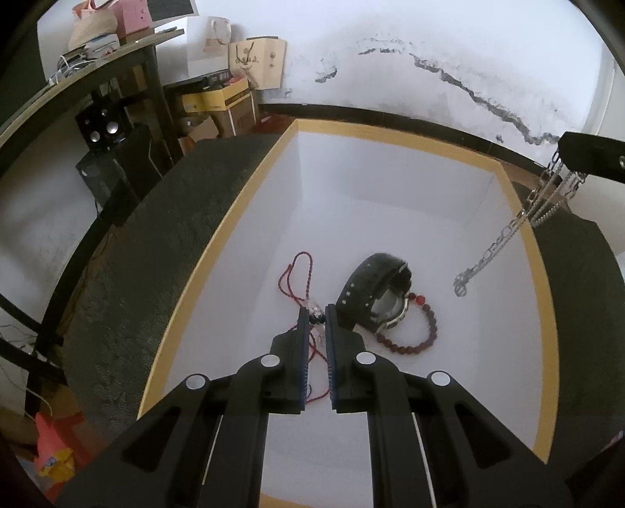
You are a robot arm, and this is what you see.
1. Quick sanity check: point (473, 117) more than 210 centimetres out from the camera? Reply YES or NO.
NO
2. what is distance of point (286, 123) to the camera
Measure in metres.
1.261
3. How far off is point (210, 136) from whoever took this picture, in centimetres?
94.8
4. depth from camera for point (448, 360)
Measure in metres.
0.188
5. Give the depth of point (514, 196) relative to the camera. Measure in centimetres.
17.1
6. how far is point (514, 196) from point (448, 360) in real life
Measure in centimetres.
17.6
